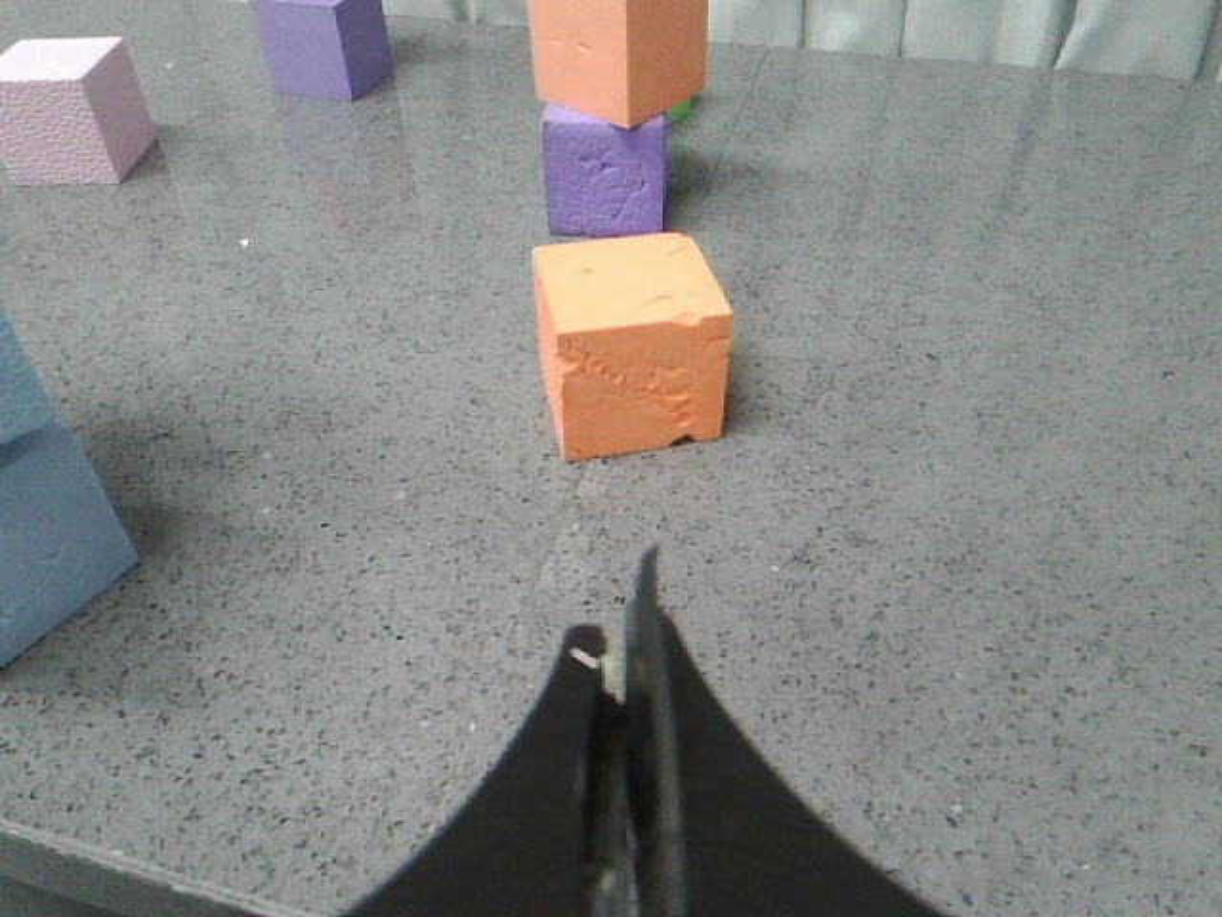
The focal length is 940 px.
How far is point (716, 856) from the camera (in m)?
0.068
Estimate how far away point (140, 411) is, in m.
0.384
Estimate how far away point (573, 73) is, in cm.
44.1
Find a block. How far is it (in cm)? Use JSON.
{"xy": [634, 310], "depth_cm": 32.7}
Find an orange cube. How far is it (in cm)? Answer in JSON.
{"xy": [621, 62], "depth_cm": 41.8}
